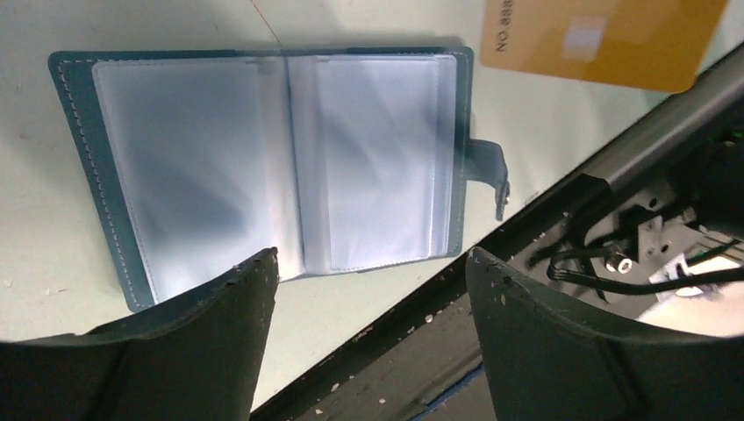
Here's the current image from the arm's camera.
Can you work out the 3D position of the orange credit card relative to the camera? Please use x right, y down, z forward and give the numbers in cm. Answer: (6.3, -4.2, 9.3)
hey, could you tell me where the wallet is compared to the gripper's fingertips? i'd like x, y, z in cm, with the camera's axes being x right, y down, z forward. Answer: (-3.2, -4.5, 1.6)
